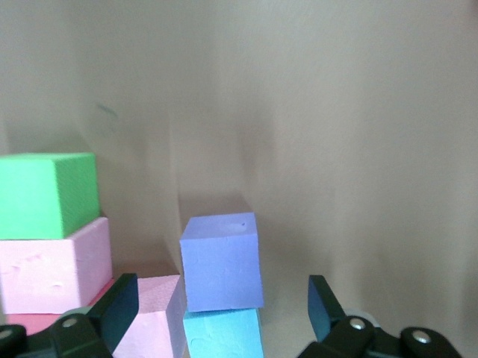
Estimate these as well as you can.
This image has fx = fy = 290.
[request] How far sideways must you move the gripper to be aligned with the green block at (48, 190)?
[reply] 12.8 centimetres left.
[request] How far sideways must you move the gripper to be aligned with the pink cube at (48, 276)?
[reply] 13.5 centimetres left.
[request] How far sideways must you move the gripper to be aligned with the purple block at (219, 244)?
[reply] 0.5 centimetres left.
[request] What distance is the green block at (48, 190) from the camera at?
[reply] 20.7 centimetres.
